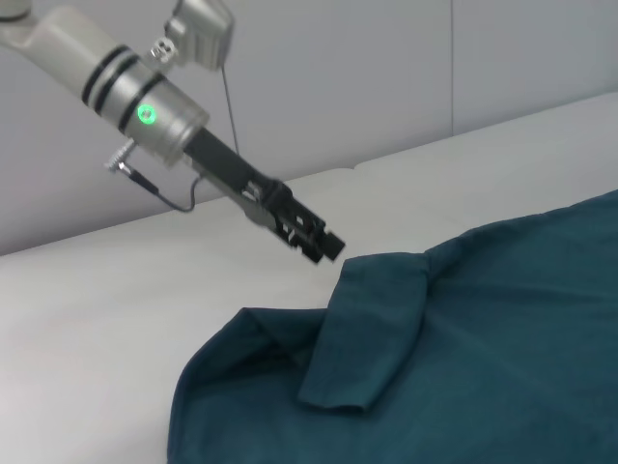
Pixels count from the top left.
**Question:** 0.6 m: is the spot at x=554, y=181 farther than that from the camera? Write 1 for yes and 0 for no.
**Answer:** 1

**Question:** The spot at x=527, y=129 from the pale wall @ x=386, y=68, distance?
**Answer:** 0.270 m.

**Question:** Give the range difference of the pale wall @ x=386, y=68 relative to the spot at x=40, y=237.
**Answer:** 0.124 m.

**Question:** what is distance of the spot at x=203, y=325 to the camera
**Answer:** 0.559 m.

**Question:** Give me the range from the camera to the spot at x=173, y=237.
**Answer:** 0.757 m.

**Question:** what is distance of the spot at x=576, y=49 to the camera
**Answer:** 1.065 m.

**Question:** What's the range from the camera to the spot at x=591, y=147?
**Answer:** 0.873 m.

